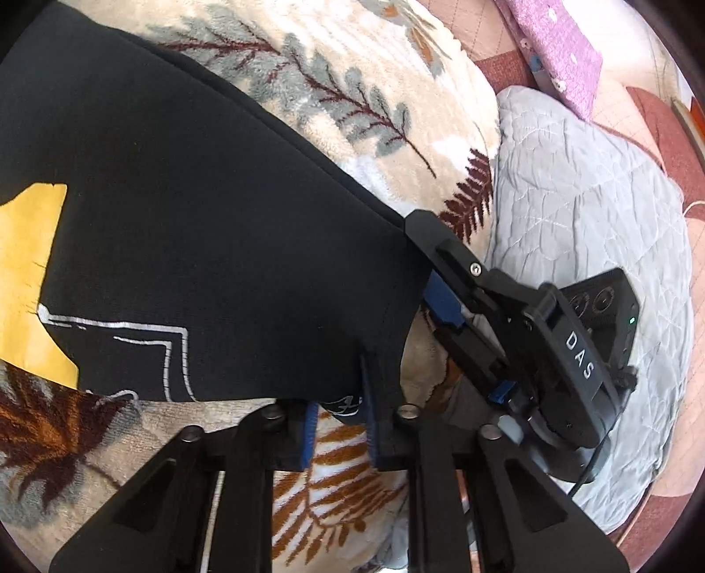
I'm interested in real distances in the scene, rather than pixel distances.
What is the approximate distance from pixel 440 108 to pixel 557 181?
0.148 m

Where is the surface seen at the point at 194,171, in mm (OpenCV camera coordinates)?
(-51, -41, 79)

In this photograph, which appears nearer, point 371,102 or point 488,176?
point 371,102

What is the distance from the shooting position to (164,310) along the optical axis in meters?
0.080

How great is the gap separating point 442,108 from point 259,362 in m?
0.244

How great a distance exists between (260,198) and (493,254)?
23.9 cm

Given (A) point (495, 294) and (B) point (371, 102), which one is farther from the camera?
(B) point (371, 102)

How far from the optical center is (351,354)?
0.124 m

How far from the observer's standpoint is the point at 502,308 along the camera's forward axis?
9.6 cm

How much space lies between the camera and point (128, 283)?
0.071 meters

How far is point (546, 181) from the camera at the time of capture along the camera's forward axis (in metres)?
0.206

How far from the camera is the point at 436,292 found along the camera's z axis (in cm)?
16.1

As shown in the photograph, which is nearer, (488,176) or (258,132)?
(258,132)

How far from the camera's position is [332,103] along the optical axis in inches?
4.66

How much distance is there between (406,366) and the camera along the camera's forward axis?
172mm

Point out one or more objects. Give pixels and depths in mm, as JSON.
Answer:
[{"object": "leaf-patterned blanket", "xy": [353, 79], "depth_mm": 125}]

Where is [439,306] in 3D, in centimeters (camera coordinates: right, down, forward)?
(6.3, 1.1, 16.0)

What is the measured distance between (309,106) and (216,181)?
55 mm
